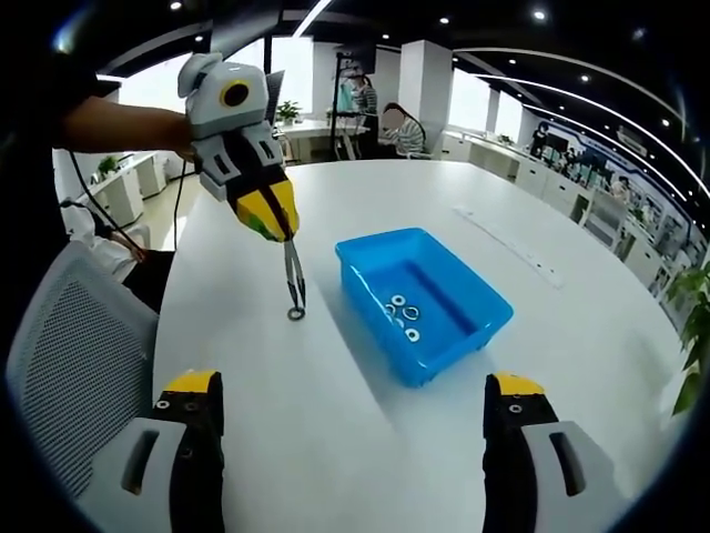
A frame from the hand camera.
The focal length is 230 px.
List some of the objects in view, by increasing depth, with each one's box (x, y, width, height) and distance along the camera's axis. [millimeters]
metal washer: [287, 306, 19, 15], 245 mm
blue plastic tray: [335, 229, 179, 159], 248 mm
metal washer: [402, 305, 17, 16], 250 mm
white power strip: [454, 207, 110, 82], 360 mm
white cabinet: [515, 161, 32, 38], 1802 mm
green potted plant: [277, 101, 24, 24], 2437 mm
white cabinet: [442, 134, 29, 28], 2834 mm

